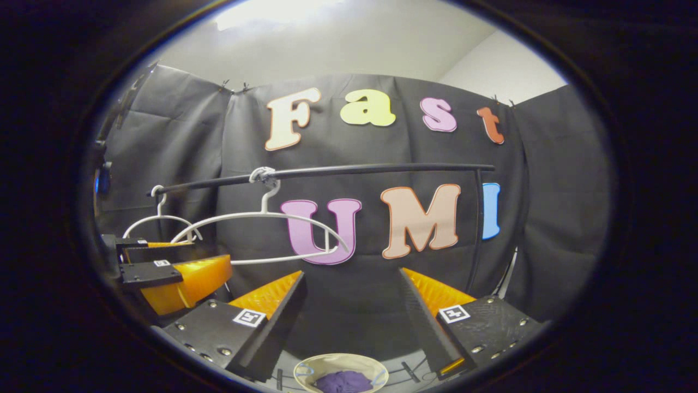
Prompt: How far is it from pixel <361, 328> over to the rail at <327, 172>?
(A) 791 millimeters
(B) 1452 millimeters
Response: (A)

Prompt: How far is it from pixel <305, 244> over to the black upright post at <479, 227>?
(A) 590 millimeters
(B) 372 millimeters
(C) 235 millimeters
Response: (A)

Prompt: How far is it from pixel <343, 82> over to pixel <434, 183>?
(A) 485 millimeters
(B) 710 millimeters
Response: (B)

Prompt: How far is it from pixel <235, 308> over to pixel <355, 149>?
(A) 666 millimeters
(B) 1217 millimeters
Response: (A)

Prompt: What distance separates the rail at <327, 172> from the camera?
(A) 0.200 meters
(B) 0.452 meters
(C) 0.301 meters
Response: (C)

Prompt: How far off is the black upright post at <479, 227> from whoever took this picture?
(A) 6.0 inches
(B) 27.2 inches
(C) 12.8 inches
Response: (C)

